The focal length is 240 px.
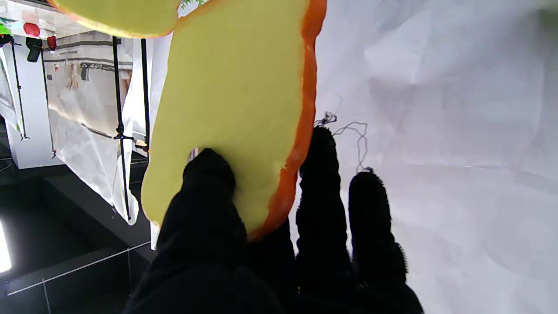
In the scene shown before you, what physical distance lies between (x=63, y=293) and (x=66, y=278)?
17.9 centimetres

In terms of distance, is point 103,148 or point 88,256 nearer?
point 103,148

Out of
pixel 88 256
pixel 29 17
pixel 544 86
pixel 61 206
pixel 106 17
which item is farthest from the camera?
pixel 61 206

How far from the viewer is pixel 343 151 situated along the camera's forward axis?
2.319 ft

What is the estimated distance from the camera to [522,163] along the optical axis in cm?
45.6

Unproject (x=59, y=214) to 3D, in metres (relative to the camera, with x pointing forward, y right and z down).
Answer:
(3.743, -3.418, 0.754)

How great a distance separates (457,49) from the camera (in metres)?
0.55

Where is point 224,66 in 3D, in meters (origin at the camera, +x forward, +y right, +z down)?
(0.114, -0.024, -0.048)

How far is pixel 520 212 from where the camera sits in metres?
0.45

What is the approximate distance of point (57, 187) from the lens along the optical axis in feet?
12.19

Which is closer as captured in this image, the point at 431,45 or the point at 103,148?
the point at 431,45

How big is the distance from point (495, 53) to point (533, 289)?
481mm

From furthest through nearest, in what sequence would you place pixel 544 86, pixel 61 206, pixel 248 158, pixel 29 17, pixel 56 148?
pixel 61 206 > pixel 56 148 > pixel 29 17 > pixel 544 86 > pixel 248 158

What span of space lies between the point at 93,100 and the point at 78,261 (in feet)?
7.13

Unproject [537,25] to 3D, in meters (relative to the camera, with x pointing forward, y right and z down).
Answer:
(0.465, 0.530, -0.283)

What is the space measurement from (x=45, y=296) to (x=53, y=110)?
198.1cm

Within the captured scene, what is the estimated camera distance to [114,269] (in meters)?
2.86

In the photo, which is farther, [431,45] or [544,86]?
[431,45]

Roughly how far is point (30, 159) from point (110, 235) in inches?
66.29

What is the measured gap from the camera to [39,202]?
12.578 feet

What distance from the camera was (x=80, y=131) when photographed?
68.26 inches

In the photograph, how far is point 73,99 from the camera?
175.1 cm

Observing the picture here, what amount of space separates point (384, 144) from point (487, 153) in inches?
8.26
